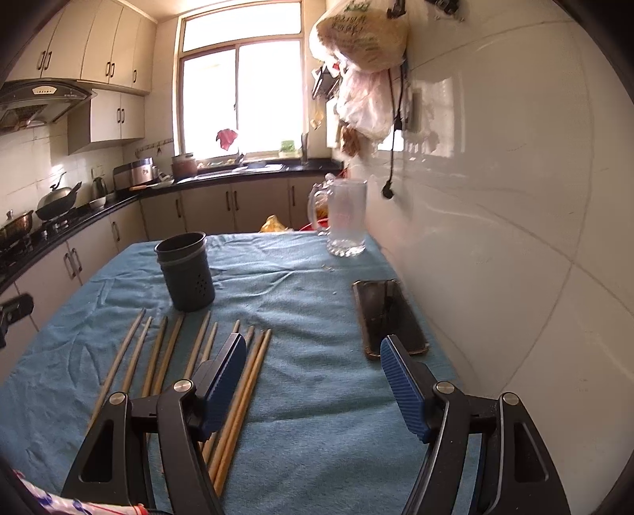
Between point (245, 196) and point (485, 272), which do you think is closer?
point (485, 272)

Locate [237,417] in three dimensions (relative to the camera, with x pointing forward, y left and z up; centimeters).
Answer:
(19.2, 7.1, -13.5)

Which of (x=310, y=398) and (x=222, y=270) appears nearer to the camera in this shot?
(x=310, y=398)

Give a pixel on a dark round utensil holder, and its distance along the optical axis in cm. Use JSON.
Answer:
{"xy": [186, 271], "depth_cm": 30.9}

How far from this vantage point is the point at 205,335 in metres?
0.295

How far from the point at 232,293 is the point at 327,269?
0.175 meters

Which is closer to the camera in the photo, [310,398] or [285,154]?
[310,398]

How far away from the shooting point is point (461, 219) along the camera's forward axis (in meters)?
0.374

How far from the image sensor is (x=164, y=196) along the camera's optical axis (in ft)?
4.511

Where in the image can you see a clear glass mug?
(344, 215)

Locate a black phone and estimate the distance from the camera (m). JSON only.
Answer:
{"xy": [390, 316], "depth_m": 0.316}

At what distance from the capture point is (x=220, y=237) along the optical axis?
0.597 m

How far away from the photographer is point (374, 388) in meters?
0.224

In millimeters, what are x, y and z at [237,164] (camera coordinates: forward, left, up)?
(1683, 581, 843)

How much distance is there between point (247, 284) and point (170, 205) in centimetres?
141.7

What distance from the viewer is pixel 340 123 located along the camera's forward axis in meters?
0.872

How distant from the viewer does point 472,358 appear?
34.6cm

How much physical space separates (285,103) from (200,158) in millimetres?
891

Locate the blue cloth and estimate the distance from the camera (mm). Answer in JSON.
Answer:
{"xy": [309, 302], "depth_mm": 361}

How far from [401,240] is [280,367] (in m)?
0.543

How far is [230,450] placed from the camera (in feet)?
0.530
